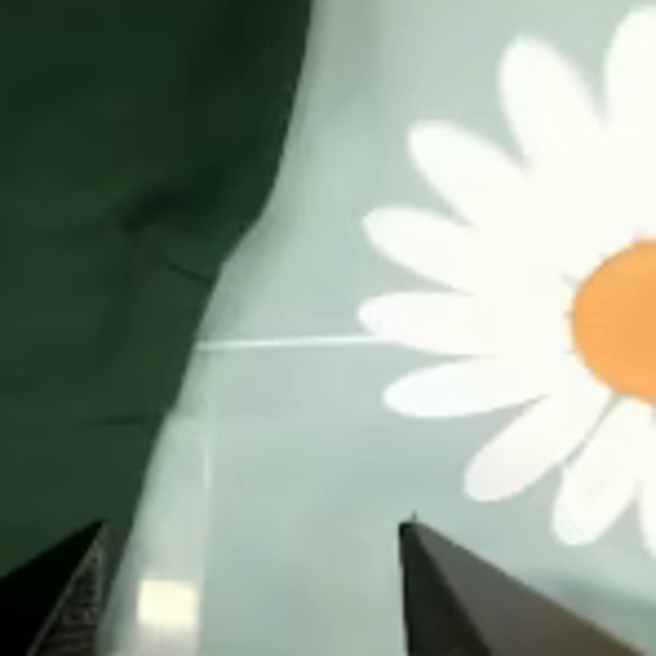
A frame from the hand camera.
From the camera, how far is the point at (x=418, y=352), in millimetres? Depth: 211 mm.
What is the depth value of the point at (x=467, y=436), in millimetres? About 219 mm from the camera.
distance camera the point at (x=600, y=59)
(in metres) Approximately 0.183 m.
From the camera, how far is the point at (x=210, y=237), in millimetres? Looks like 213 mm.
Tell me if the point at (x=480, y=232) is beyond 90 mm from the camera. yes
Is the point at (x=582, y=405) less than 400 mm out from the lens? yes
